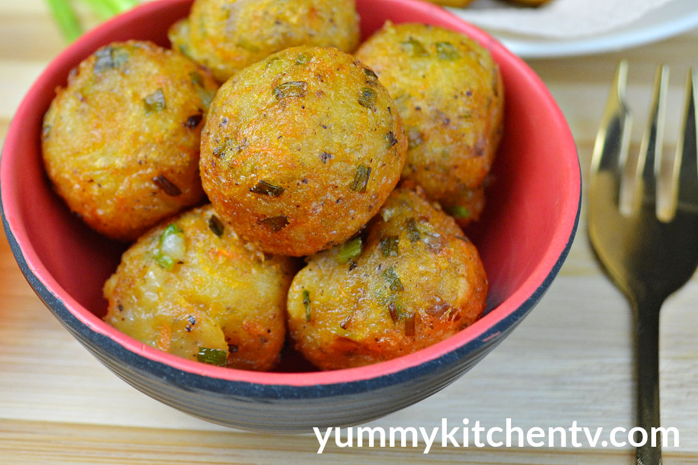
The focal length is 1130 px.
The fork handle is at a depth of 23.4cm.
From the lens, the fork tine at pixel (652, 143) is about 27.8cm away.
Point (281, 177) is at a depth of 20.3cm.
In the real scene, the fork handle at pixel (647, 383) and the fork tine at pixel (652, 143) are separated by 6.7cm, point to point.
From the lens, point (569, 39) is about 30.2cm away.
